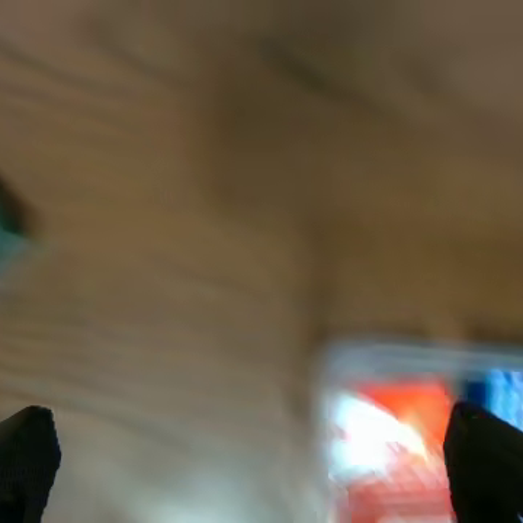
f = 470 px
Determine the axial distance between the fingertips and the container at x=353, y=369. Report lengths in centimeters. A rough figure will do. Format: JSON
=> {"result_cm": 16}
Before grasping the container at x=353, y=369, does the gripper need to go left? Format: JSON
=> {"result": false}
